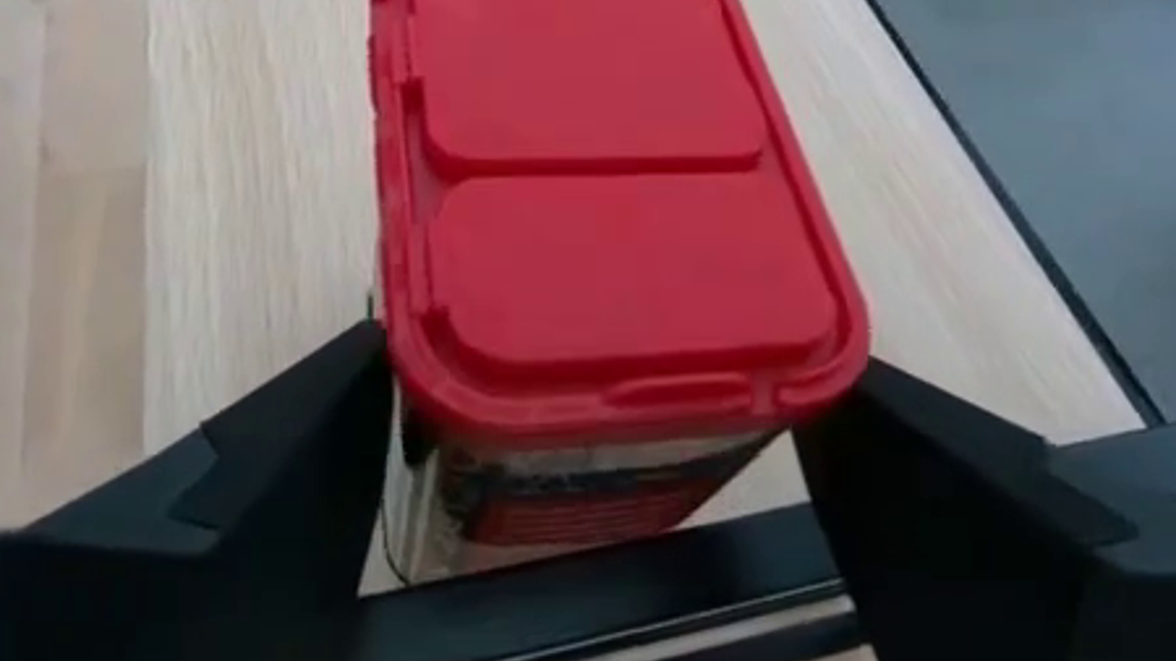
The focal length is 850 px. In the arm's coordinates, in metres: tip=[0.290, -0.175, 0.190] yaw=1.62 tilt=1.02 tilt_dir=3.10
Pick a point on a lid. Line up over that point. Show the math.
Lid: pixel (620, 291)
Going straight down, the gripper lands at: (595, 364)
Error right in the image ≈ -0.006 m (as if seen from straight overhead; perspective puts the point's pixel right of the landing spot)
Error up in the image ≈ -0.011 m (as if seen from straight overhead; perspective puts the point's pixel above the landing spot)
Image right, in the arm's axes = (cos(yaw), sin(yaw)) = (cos(1.62), sin(1.62)) = (-0.049, 0.999)
Image up, in the arm's axes = (-sin(yaw), cos(yaw)) = (-0.999, -0.049)
Move = error right · image right + error up · image up = -0.006 · (-0.049, 0.999) + (-0.011) · (-0.999, -0.049) = (0.011, -0.005) m
Goal = tip + move = (0.290, -0.175) + (0.011, -0.005) = (0.301, -0.180) m
Length of the move = √(0.011² + (-0.005)²) = 0.012 m
Lined up already (within 0.02 m)? 0.012 < 0.02, so yes
